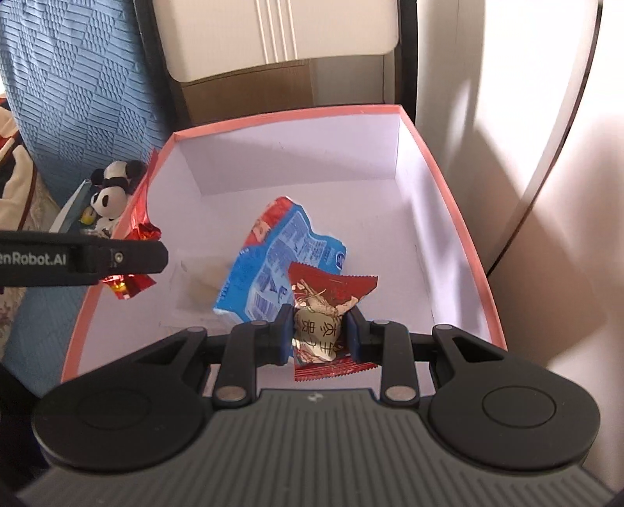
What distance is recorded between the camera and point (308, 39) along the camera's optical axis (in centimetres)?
28.9

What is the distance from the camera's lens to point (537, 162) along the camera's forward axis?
23.4 centimetres

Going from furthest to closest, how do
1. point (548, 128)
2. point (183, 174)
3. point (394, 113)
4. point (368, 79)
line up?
point (368, 79)
point (183, 174)
point (394, 113)
point (548, 128)

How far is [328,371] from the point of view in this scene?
5.27 inches

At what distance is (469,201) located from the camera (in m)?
0.434

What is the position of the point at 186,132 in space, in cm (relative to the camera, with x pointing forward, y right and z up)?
(34.1, -17.4, 14.4)

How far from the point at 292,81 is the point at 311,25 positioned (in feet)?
1.738

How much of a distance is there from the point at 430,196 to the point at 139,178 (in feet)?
1.456

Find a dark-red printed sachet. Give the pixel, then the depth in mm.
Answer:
(332, 300), 137 mm

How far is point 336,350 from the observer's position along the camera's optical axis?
13.0 cm

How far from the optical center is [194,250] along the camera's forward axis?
359 millimetres

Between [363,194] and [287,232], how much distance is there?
166 millimetres

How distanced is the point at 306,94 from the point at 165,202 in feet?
2.068

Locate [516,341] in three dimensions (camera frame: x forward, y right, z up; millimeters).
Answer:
(297, 262, -134)

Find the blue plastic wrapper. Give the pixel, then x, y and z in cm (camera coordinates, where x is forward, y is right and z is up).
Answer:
[273, 265], at (25.7, -3.9, -2.3)

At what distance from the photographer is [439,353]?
0.253 feet

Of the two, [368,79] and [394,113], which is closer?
[394,113]

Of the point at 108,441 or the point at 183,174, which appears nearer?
the point at 108,441

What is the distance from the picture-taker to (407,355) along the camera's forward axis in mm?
72
